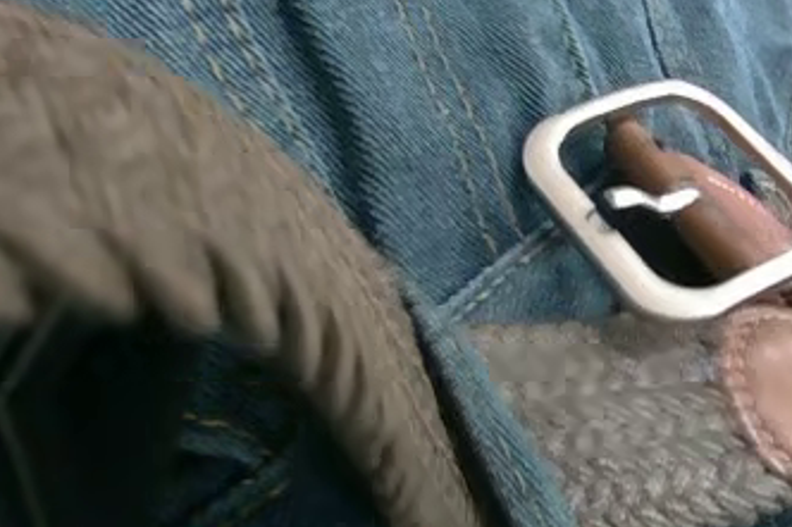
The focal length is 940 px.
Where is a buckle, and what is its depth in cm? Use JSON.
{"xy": [645, 292], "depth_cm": 14.1}
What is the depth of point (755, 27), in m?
0.288
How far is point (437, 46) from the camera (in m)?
0.154
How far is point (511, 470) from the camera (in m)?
0.107
